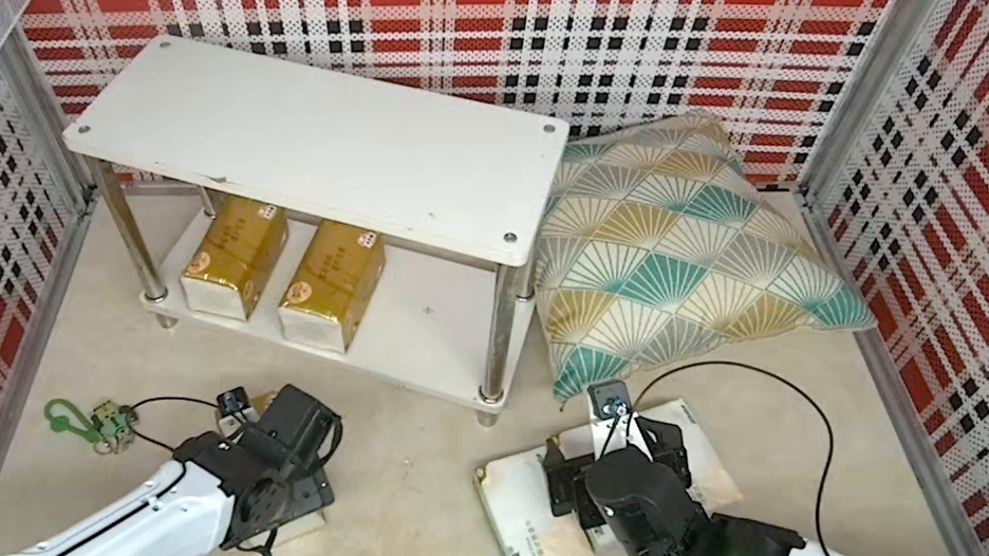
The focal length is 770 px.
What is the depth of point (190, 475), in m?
0.59
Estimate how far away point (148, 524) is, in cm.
53.0
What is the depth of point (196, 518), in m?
0.56
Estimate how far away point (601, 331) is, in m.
0.90
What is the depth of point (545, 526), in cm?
83.6
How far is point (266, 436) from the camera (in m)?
0.69
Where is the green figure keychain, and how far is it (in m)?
(110, 428), 0.953 m
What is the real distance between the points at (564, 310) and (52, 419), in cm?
65.8
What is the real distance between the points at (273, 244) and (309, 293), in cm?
13.1
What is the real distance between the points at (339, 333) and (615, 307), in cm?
32.9
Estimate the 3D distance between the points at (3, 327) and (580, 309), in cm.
78.0
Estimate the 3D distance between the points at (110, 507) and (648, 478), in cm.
40.1
